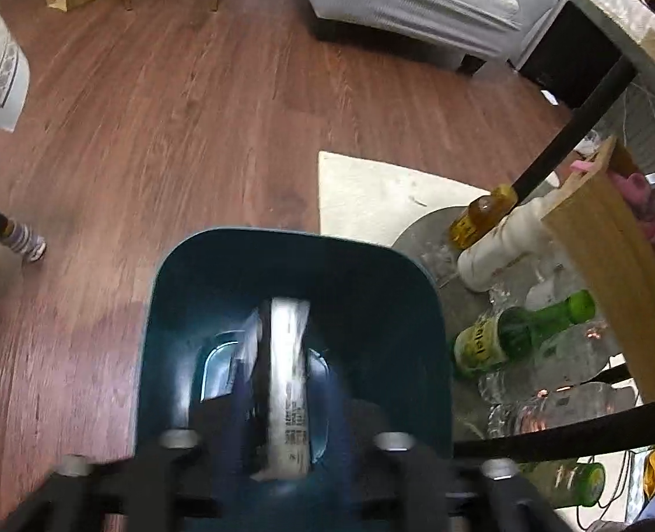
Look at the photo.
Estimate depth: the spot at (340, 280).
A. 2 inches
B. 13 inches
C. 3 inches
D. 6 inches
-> B
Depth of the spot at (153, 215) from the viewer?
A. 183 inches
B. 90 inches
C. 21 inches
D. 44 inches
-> C
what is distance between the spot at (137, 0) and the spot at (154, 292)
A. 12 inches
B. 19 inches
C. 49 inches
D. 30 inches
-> C
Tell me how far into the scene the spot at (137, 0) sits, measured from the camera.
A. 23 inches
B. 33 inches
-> B
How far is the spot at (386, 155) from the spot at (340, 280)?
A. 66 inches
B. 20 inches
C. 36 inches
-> B
